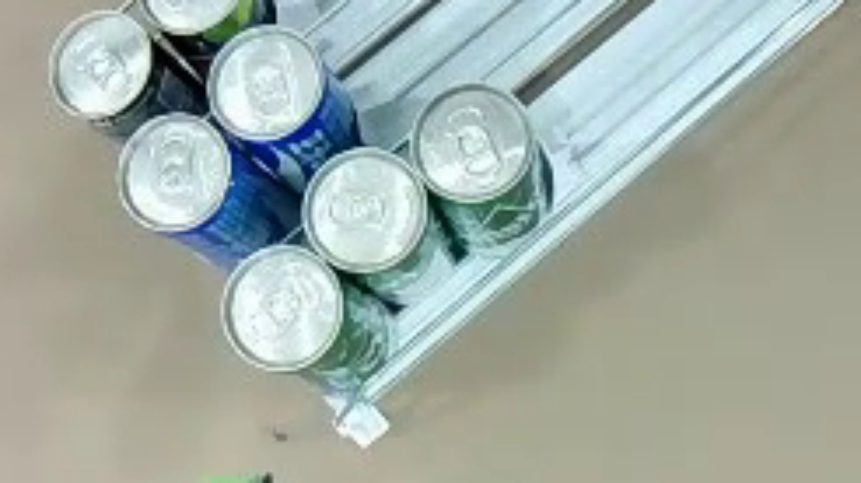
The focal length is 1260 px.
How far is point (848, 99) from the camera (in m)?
0.667
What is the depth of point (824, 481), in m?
0.620
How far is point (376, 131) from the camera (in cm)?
66.0
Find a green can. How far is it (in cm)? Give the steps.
Location: (481, 159)
Edge pixels: (433, 191), (536, 140)
Span in pixels = √((536 − 433)² + (191 − 140)²) = 115 px
Real span ≈ 4.7 cm
Depth = focal length × real span / span in pixels = 1260 × 4.7 / 115 = 51.5 cm
